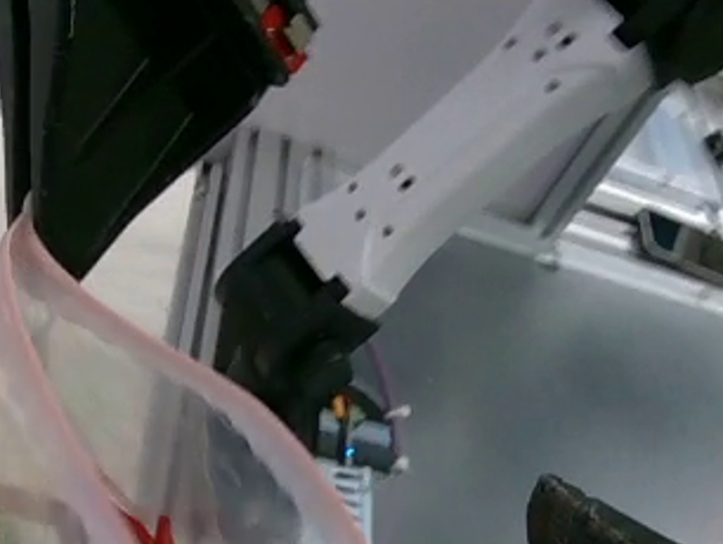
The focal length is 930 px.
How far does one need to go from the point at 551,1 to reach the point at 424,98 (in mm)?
326

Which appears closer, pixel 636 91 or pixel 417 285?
pixel 636 91

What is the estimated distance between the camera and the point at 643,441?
75.3cm

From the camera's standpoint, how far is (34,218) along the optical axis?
0.780 feet

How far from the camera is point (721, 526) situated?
0.719 m

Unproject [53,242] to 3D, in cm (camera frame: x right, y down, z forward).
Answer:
(-8.3, -0.8, 24.4)

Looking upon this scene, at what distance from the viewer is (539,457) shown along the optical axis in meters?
0.696

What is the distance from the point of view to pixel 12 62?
0.233 meters

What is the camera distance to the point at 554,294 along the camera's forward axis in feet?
2.759

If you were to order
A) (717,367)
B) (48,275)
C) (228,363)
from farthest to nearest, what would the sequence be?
(717,367)
(228,363)
(48,275)

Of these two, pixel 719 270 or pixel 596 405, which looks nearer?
pixel 596 405

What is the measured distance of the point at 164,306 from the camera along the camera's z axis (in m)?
0.665

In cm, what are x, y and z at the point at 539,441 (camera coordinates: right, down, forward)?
(13.4, 12.9, 70.8)

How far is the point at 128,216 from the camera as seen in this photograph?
25.7cm

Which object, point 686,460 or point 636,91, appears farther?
point 686,460

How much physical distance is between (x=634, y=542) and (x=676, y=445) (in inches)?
27.27

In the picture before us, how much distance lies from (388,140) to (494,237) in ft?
0.427

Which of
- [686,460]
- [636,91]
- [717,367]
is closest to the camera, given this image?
[636,91]

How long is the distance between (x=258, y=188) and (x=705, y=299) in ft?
1.469

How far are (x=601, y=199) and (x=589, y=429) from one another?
316 mm

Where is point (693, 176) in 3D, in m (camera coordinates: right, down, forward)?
(0.364, -0.101, 1.088)

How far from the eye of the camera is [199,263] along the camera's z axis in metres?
0.710

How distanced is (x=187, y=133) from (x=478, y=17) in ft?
1.812
